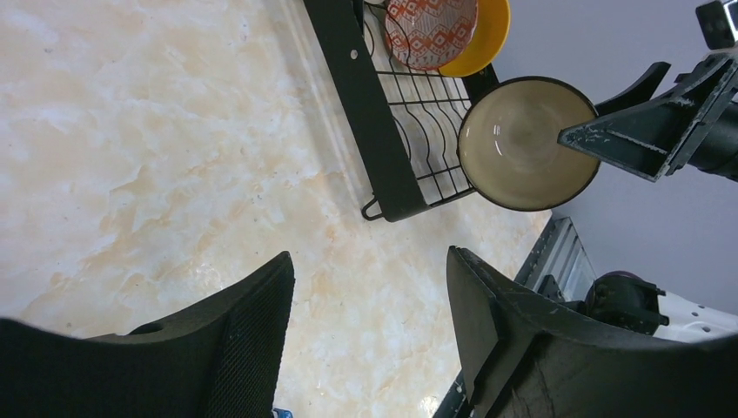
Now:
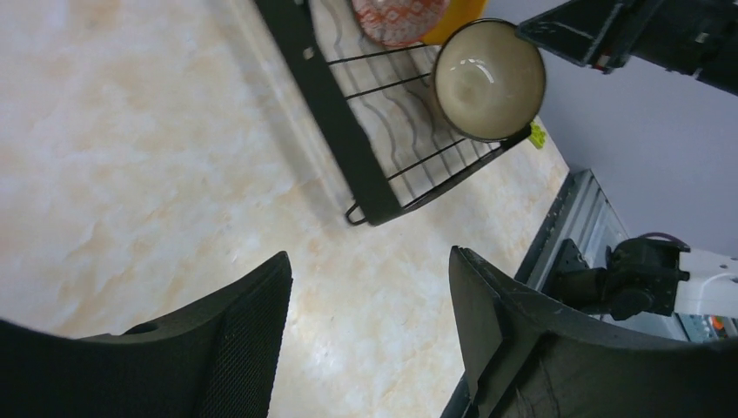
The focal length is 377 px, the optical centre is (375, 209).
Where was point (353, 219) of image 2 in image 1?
[369, 214]
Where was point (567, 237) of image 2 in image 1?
[549, 273]
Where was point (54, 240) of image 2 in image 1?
[103, 173]
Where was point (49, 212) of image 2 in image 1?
[102, 147]
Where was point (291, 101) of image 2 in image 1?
[325, 98]
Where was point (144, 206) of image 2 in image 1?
[187, 161]
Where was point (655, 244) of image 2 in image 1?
[636, 284]
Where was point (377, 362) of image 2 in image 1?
[377, 355]
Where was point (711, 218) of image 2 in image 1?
[675, 272]
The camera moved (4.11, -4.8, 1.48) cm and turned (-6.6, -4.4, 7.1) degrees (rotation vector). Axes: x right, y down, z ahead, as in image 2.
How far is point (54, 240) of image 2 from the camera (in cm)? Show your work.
Same point in image 1: (103, 173)
Lens distortion: small
Corrected for the turn = (103, 173) rotated by (6.6, 4.4, -7.1) degrees = (137, 163)
Shift in x = 137 − 54 = 83 px
Pixels from centre = 137 − 375 = -238 px
Depth = (focal length × move right − pixels from centre × move ahead) ÷ shift = (377 × 4.11 − (-238) × 1.48) ÷ 83 = (1549.47 − (-352.24)) ÷ 83 = 1901.71 ÷ 83 = 22.9 cm
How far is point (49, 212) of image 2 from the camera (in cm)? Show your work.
Same point in image 1: (102, 147)
Lens distortion: small
Corrected for the turn = (102, 147) rotated by (6.6, 4.4, -7.1) degrees = (131, 138)
Shift in x = 131 − 49 = 82 px
Pixels from centre = 131 − 375 = -244 px
Depth = (focal length × move right − pixels from centre × move ahead) ÷ shift = (377 × 4.11 − (-244) × 1.48) ÷ 82 = (1549.47 − (-361.12)) ÷ 82 = 1910.59 ÷ 82 = 23.3 cm
